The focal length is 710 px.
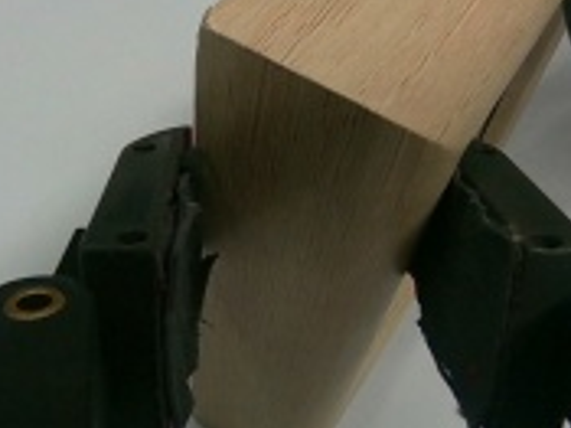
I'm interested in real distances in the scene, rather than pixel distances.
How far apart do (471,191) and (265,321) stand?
4.0 cm

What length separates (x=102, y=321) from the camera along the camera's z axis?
0.075m

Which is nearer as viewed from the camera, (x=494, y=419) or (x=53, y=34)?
(x=494, y=419)

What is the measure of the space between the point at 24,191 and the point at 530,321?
162 millimetres

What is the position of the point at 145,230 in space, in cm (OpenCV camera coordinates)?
(-1.5, 0.2, 7.6)

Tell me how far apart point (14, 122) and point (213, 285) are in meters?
0.130

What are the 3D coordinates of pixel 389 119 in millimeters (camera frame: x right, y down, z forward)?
(11, -10, 74)

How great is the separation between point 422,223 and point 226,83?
0.096 ft

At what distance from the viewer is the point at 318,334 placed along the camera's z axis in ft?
0.342

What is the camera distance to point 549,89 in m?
0.254

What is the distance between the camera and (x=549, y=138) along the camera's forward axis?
240 mm

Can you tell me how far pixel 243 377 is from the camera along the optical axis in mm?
133

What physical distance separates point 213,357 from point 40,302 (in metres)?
0.069

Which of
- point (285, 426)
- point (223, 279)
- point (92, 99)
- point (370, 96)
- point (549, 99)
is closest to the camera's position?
point (370, 96)

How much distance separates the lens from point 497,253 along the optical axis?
0.075 m

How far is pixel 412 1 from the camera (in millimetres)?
83

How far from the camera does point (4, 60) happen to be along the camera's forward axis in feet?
0.742

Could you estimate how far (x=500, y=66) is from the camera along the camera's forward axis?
0.081 metres

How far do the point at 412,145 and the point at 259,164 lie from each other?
0.068ft

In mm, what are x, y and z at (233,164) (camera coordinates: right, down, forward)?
(-7, -6, 90)

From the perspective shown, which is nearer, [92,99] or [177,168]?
[177,168]

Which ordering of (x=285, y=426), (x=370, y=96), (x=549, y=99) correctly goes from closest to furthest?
(x=370, y=96) → (x=285, y=426) → (x=549, y=99)

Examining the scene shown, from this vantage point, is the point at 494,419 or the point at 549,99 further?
the point at 549,99
